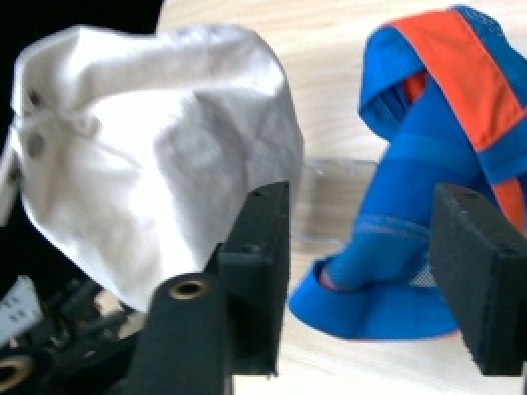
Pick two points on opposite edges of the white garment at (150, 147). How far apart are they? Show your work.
Physical size ~ 16.4 cm
Opposite edges: (116, 293), (178, 33)
Size in pixels = sqrt((178 - 116)**2 + (293 - 33)**2) = 267 px
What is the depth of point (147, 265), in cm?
27.1
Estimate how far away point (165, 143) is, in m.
0.243
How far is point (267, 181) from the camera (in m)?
0.302
